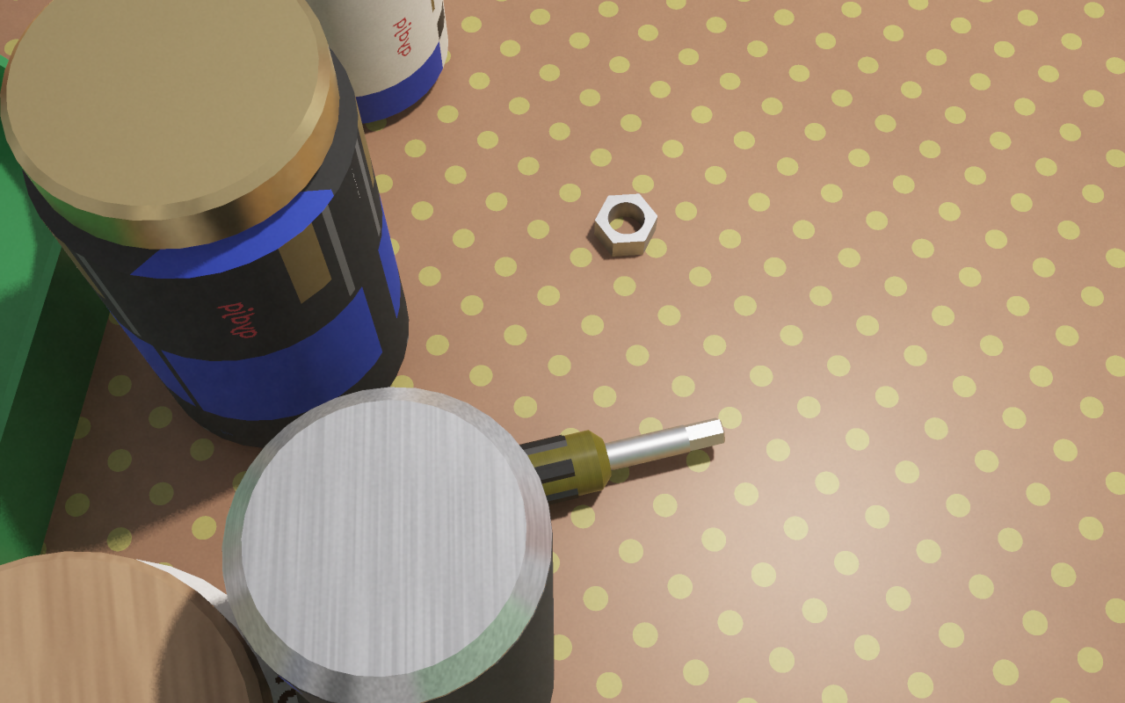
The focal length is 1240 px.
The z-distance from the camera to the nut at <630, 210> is 37.1 cm.
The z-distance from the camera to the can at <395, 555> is 19.5 cm.
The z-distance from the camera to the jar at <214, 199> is 23.3 cm.
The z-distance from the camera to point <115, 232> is 23.8 cm.
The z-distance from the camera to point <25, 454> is 31.7 cm.
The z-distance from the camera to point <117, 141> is 23.7 cm.
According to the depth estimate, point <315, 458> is 20.1 cm from the camera.
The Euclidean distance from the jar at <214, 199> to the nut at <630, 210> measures 16.3 cm.
